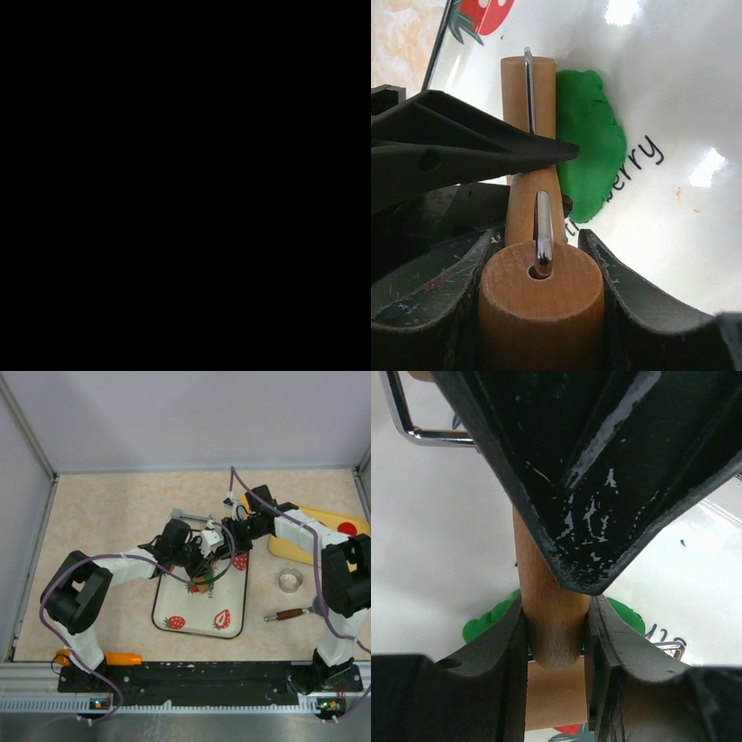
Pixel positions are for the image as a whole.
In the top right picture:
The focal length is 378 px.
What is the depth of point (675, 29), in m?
0.173
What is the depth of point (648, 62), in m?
0.186
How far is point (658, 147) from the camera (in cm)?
19.7
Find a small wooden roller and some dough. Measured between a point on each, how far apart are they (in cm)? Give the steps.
Small wooden roller: pixel (539, 308), depth ≈ 7.8 cm
Dough: pixel (589, 142), depth ≈ 22.2 cm
Gap in the image plane ≈ 5.6 cm
Depth gap = 22.2 - 7.8 = 14.4 cm
Distance = sqrt(gap in the image plane^2 + depth gap^2) = sqrt(5.6^2 + 14.4^2) = 15.5 cm
